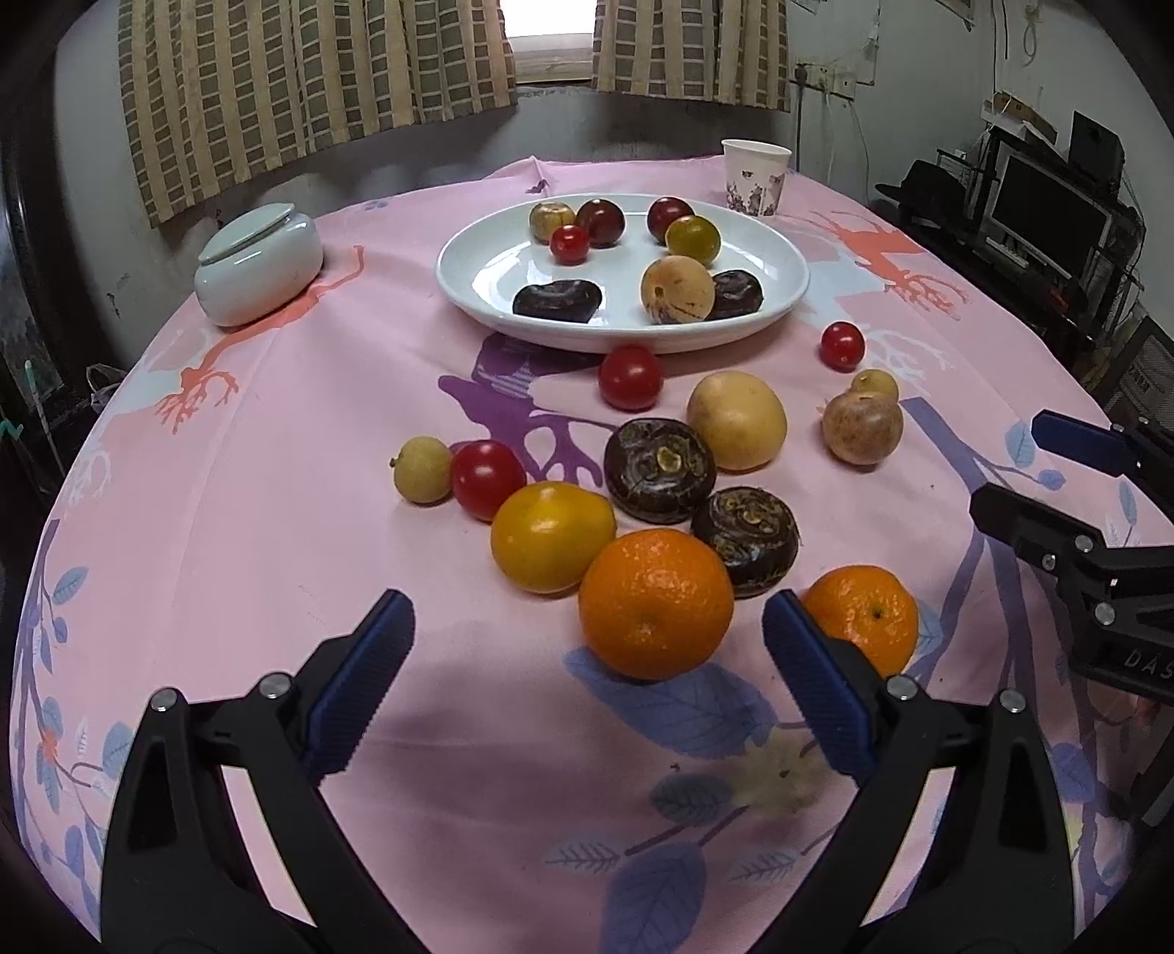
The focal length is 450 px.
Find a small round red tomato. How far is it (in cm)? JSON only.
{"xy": [486, 472], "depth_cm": 16.5}
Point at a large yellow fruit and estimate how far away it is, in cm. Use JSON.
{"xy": [552, 528], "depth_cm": 13.8}
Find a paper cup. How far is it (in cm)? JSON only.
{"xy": [756, 166], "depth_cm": 34.1}
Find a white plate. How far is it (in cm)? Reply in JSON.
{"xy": [491, 260], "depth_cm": 31.4}
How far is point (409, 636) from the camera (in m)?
0.106
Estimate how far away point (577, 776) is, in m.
0.115
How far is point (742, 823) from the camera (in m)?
0.100
